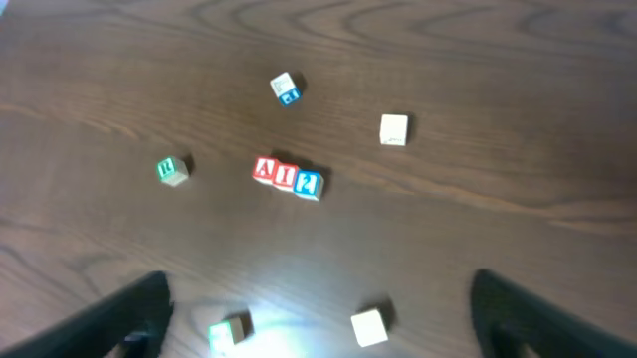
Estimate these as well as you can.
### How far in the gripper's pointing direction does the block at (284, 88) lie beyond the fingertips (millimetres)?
389 millimetres.

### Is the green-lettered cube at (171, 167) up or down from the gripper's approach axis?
You'd move down.

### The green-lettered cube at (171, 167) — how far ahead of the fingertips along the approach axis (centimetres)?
35.0 centimetres more.

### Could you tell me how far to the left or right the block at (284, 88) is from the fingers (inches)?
That's 1.8 inches to the left.

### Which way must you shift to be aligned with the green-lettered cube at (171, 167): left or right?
My answer: left.

